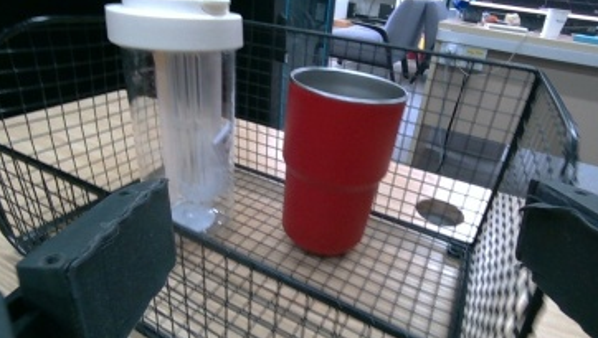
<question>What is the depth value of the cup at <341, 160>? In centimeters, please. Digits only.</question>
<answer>23.9</answer>
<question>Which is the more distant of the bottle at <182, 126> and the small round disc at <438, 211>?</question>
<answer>small round disc</answer>
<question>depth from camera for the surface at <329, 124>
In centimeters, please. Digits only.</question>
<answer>23.0</answer>
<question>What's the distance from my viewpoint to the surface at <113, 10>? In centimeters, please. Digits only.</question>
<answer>21.6</answer>
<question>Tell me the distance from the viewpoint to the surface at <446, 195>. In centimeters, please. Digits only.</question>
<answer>40.7</answer>
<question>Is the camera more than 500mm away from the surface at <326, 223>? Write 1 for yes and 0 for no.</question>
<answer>0</answer>
